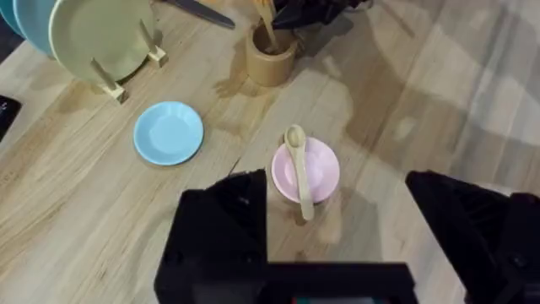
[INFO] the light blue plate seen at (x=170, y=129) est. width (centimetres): 8
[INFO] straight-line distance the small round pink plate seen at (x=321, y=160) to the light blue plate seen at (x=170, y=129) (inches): 7
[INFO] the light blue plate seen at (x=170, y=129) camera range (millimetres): 364
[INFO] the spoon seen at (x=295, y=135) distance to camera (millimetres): 362
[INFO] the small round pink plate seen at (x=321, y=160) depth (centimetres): 36
